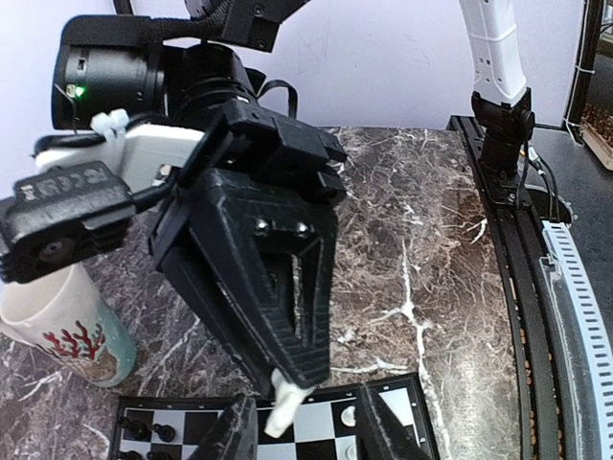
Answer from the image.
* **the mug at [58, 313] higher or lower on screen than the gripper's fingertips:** higher
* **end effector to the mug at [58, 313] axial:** 3.9 inches
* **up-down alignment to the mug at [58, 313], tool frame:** down 2.2 inches
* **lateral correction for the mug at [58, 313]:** left 7.6 inches
